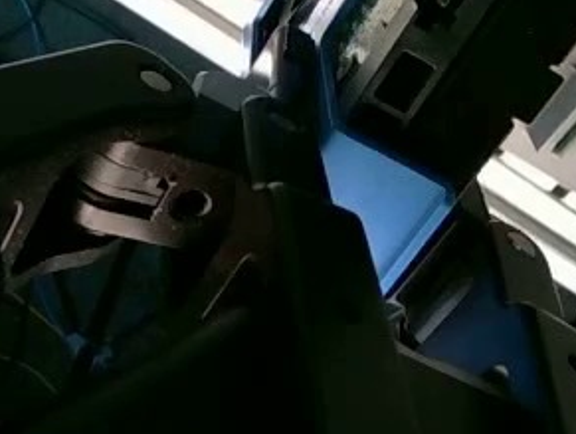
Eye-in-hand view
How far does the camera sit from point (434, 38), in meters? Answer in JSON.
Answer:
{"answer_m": 0.12}
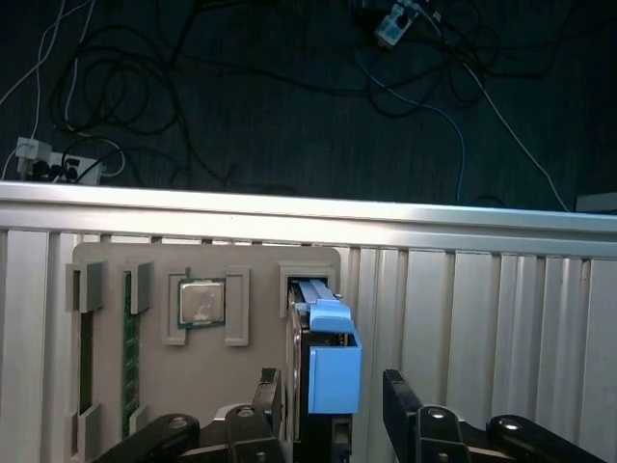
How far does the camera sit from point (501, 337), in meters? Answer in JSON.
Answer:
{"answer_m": 0.32}
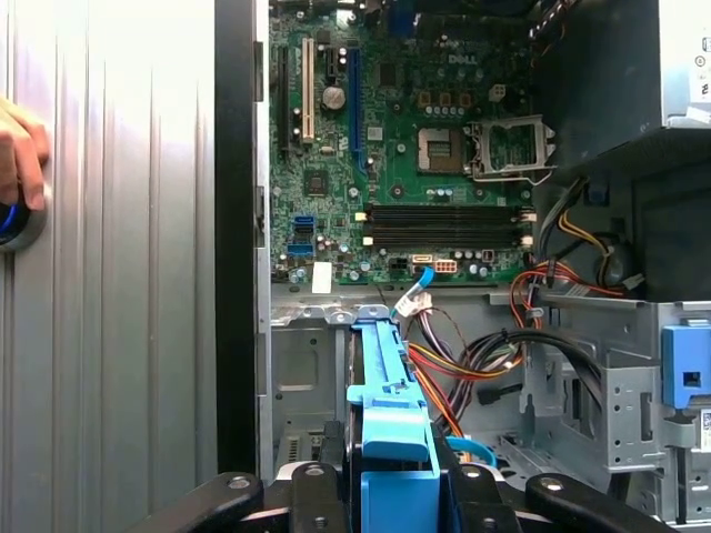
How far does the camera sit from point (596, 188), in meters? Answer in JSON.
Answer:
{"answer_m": 0.41}
